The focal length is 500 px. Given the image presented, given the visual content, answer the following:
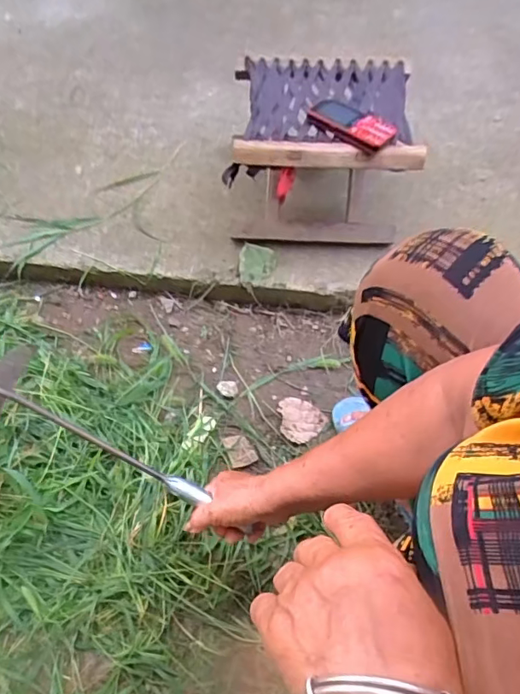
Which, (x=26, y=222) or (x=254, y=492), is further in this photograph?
(x=26, y=222)

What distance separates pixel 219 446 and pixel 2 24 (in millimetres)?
1241

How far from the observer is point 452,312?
15.97 inches

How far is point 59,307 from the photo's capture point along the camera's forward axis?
3.025 ft

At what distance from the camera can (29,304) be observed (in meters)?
0.917

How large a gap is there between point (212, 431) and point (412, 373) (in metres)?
0.427

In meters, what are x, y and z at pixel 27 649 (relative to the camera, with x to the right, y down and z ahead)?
(-0.309, 0.400, 0.555)

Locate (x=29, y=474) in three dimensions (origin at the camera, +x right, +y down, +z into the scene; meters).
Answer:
(-0.341, 0.196, 0.683)

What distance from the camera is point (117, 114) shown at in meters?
1.175

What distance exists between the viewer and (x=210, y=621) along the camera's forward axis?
23.13 inches

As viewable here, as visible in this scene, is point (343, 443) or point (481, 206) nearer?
point (343, 443)

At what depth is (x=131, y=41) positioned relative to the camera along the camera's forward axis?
1334 mm

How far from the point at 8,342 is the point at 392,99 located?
745 mm

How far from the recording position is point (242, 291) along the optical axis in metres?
0.911

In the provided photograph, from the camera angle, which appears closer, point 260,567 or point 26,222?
point 260,567

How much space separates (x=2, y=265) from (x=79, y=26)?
0.681 m

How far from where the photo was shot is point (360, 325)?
0.458 m

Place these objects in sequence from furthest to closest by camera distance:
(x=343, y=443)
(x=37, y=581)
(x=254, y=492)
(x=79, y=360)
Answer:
(x=79, y=360) > (x=37, y=581) > (x=254, y=492) > (x=343, y=443)

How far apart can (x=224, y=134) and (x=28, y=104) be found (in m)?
0.417

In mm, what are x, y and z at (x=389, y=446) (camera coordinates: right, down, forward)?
(100, 85, 385)

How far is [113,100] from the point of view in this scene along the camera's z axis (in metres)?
1.209

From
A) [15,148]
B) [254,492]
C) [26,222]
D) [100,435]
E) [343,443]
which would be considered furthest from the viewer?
[15,148]

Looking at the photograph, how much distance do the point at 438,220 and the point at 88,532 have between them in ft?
2.748
